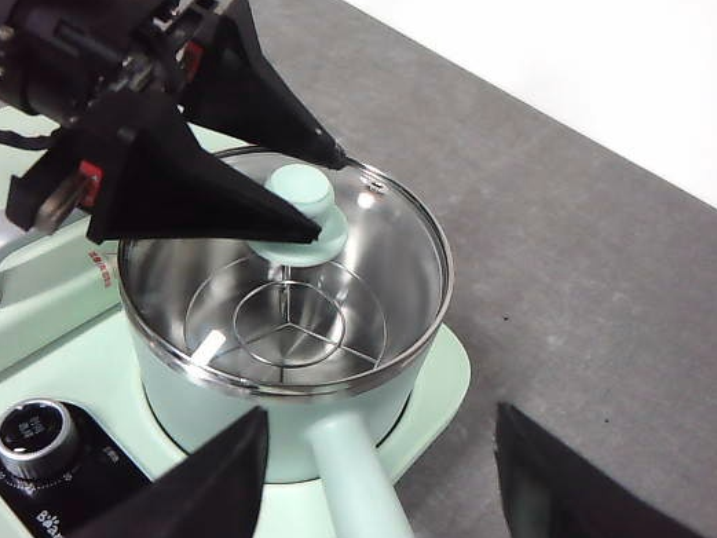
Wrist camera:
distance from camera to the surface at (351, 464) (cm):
25.8
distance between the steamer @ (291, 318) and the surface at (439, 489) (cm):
14.3
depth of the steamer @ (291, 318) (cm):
34.3
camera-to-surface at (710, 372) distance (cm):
47.2
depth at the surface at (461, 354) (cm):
38.4
